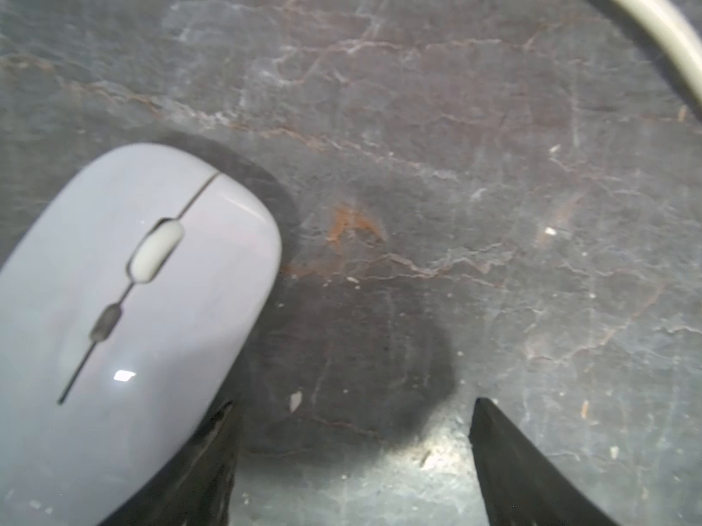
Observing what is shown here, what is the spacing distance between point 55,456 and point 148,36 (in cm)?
10.7

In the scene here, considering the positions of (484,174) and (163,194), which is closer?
(163,194)

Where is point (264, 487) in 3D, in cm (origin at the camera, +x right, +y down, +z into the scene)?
(-2.9, 7.0, 10.0)

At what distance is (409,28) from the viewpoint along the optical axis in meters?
0.096

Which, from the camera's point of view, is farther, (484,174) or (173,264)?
(484,174)

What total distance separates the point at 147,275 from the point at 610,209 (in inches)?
5.98

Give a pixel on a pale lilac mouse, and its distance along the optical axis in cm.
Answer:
(110,327), 6.9 cm

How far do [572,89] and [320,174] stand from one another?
9.5cm

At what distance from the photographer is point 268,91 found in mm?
93

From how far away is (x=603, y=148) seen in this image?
0.350ft

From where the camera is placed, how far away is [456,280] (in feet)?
0.339

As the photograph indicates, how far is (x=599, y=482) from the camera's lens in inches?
4.53

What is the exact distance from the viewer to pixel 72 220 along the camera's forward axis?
71 millimetres

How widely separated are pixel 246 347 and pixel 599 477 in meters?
0.141

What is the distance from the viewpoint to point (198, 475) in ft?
0.242

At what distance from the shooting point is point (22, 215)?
0.286ft

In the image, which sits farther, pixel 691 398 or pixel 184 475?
pixel 691 398

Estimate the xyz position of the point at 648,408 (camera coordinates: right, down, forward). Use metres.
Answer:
(0.117, 0.053, 0.116)
